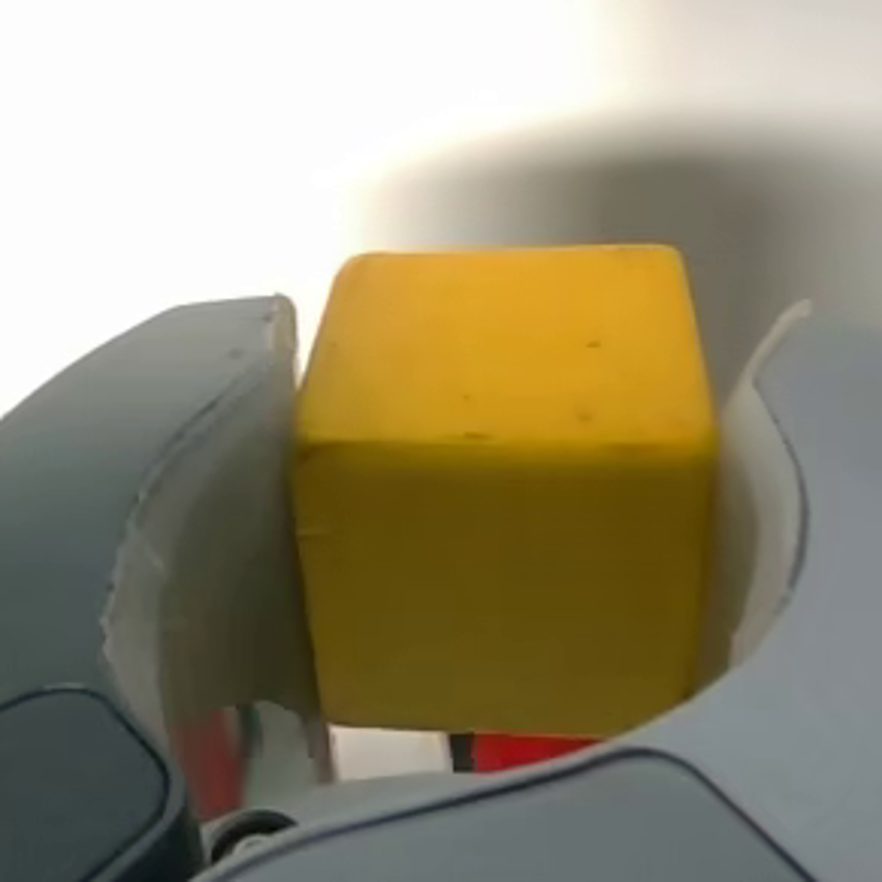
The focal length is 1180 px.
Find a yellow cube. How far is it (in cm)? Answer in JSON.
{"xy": [508, 481], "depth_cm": 10.8}
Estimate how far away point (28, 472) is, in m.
0.093
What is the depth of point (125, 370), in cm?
10.5
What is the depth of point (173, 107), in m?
0.236
